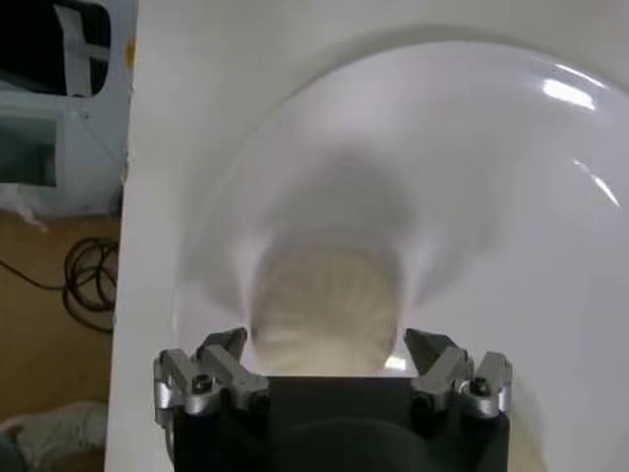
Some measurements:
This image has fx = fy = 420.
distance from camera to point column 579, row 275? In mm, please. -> ~252 mm
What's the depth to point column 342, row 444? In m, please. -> ~0.127 m
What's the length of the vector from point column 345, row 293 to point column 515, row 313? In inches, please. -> ~4.2 in
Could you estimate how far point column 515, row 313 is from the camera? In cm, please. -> ~25.3 cm
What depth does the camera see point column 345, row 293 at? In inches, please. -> ~9.2 in
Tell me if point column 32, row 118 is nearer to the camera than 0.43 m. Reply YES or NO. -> NO
